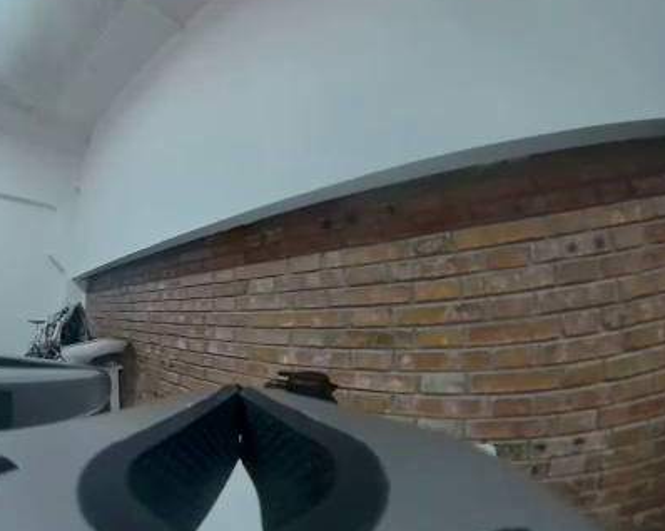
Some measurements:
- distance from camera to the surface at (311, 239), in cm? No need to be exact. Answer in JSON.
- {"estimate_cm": 80}
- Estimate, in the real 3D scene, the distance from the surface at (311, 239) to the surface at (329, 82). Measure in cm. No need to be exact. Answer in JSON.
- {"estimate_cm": 48}
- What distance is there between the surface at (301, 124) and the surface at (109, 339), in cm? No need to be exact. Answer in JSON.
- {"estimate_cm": 139}
